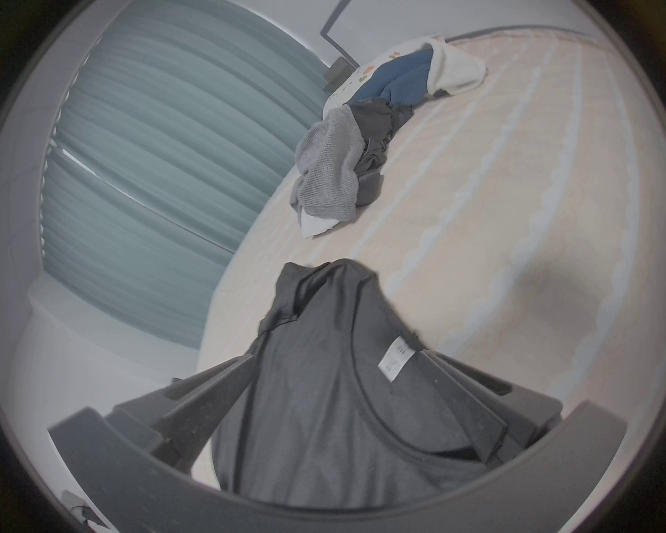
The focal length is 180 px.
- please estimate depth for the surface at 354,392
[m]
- 0.142 meters
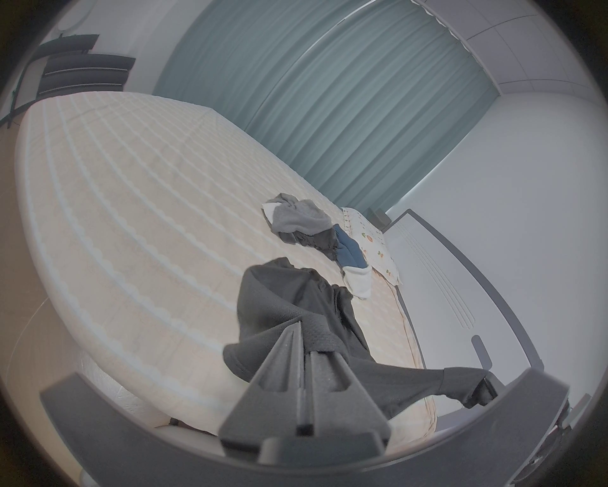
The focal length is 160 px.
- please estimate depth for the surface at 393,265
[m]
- 0.957 meters
